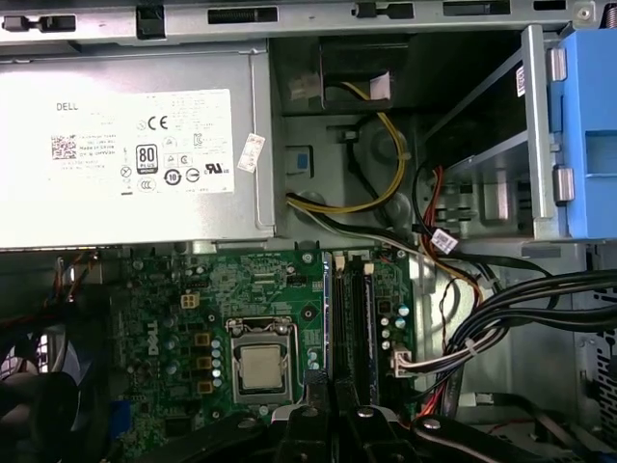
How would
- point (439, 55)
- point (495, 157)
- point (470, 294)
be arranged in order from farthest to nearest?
point (470, 294) → point (495, 157) → point (439, 55)

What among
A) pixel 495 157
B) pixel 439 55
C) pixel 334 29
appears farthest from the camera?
pixel 495 157

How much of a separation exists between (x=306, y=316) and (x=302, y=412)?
0.186m

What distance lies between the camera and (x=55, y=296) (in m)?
0.214

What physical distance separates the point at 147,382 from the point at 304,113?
0.798 feet

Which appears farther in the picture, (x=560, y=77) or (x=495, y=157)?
(x=495, y=157)

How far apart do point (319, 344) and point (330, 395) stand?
167 mm

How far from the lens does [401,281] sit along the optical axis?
0.297 meters

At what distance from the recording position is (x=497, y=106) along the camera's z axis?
0.188 metres

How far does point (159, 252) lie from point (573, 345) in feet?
1.130

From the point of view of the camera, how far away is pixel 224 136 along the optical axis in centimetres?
15.6

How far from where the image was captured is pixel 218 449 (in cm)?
9.2

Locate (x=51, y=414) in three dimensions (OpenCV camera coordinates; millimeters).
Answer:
(-129, 90, 191)

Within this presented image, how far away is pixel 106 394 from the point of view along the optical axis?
245 millimetres

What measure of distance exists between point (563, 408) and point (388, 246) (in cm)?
19.9

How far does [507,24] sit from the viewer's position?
149 mm

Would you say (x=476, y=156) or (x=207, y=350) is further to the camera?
(x=207, y=350)

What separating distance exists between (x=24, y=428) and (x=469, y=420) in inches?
11.67

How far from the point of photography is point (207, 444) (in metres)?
0.093

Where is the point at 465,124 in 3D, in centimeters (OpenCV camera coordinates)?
(9.7, -6.8, 23.3)

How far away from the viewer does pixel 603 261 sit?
0.966 feet

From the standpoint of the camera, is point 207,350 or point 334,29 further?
point 207,350

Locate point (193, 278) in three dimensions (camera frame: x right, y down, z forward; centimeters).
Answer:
(-8.8, 3.3, 29.6)
